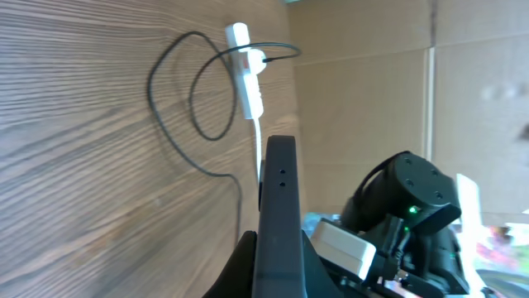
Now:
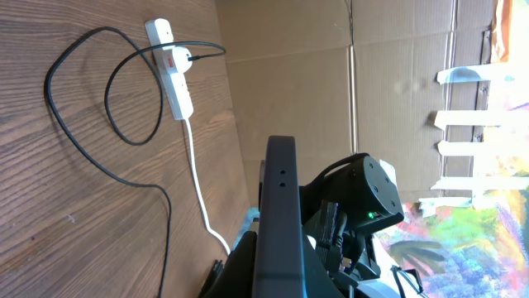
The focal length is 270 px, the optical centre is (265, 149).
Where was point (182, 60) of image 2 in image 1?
[256, 61]
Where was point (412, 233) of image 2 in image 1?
[497, 262]
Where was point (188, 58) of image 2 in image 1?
[263, 60]
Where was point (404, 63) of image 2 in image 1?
[497, 65]
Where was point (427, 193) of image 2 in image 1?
[519, 217]
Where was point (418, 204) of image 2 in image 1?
[505, 228]
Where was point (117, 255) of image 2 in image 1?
[190, 240]
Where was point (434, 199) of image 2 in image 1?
[526, 226]
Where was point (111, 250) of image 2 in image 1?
[185, 235]
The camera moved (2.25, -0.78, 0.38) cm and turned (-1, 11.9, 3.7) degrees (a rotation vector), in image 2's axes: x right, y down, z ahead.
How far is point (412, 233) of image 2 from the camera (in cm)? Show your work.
In image 1: (497, 262)
Lens distortion: small
With the camera's turn undone = (497, 262) rotated by (1, -11.9, -3.7) degrees = (418, 230)
Parallax in x = 418 - 412 = 6 px, too small to triangulate
Depth by eye: about 107.7 cm
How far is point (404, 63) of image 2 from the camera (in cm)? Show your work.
In image 1: (497, 65)
Lens distortion: small
With the camera's turn undone = (497, 65) rotated by (1, -11.9, -3.7) degrees = (409, 60)
Parallax in x = 409 - 404 = 5 px, too small to triangulate
Depth by eye: about 88.0 cm
